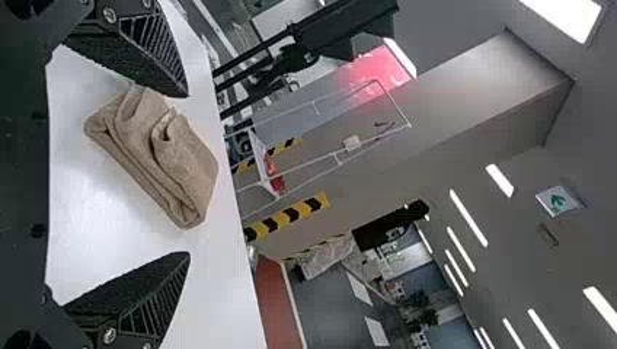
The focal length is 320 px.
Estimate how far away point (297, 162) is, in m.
2.655
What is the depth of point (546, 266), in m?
3.937
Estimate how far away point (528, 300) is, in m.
5.162
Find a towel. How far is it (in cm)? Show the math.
Position in the image: (140, 130)
Edge pixels: (113, 102), (209, 200)
Size in pixels = √((209 - 113)² + (200 - 102)²) = 137 px
Actual size ≈ 20.5 cm
Depth = focal length · actual size / size in pixels = 320 · 20.5 / 137 = 47.9 cm
